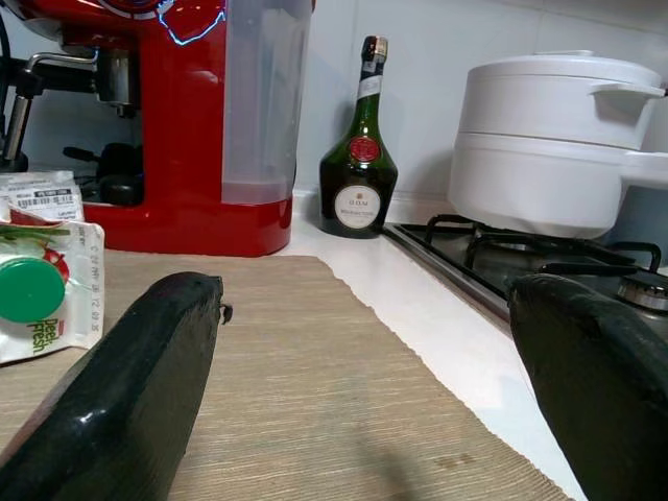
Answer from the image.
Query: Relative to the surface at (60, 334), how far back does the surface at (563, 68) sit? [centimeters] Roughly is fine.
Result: 20cm.
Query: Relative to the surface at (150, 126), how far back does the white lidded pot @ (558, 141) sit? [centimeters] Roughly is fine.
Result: 6cm.
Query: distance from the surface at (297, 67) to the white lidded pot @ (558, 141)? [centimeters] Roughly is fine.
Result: 27cm.
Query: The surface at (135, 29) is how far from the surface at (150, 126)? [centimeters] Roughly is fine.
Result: 8cm.
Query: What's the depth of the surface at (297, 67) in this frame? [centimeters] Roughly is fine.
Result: 40cm.
